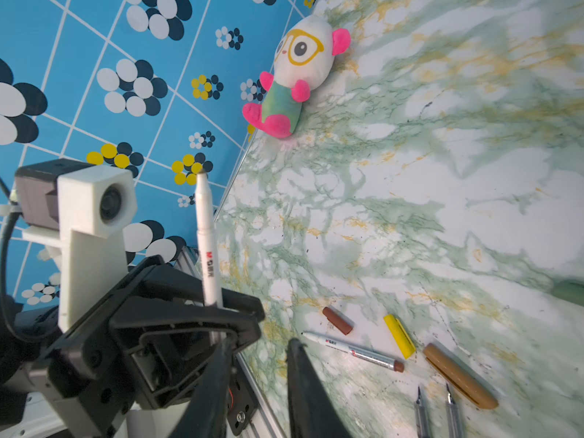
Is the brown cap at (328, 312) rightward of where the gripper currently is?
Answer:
yep
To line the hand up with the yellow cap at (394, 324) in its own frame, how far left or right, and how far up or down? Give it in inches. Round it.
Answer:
6 to the right; 5 down
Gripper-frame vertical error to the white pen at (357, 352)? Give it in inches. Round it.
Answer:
7 down
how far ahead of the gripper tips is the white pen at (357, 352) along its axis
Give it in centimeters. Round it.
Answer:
13
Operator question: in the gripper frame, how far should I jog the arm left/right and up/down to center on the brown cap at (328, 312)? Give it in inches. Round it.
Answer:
4 to the right; 7 down
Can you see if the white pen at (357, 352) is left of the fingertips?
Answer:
nope
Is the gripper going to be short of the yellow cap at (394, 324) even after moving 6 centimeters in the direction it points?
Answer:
yep
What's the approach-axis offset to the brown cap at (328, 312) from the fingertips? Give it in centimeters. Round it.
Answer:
17
